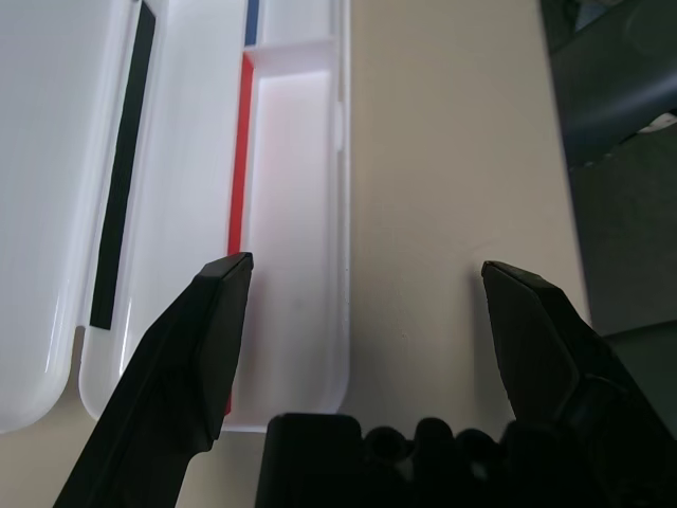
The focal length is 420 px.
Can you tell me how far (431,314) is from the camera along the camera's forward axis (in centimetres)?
13.3

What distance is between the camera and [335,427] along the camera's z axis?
6.4cm

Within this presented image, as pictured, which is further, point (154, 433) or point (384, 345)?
point (384, 345)

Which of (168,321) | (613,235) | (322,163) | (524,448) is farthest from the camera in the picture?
(613,235)

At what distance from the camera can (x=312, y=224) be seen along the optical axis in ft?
0.476

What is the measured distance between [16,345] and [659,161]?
1.049 metres

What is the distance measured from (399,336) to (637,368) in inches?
8.36

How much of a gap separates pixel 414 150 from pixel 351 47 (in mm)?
53

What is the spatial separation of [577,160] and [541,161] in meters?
0.266

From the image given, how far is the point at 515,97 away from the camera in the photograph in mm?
147

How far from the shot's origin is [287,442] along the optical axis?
0.061m

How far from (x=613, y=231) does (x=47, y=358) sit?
0.931 metres

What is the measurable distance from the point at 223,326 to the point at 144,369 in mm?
24

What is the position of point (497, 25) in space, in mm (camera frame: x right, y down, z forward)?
(60, -87, 155)

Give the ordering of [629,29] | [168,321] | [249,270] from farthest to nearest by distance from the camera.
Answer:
[629,29], [249,270], [168,321]

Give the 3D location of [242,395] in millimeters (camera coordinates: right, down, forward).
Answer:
(-31, 44, 132)

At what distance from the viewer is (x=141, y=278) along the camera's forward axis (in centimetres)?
14.8

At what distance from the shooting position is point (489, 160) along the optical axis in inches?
5.61

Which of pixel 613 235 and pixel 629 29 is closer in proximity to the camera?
pixel 629 29

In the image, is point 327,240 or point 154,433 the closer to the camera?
point 154,433

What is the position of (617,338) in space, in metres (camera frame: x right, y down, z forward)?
(0.190, 0.055, 0.281)

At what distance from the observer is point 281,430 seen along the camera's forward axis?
0.063 m

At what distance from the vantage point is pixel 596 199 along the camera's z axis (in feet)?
2.725
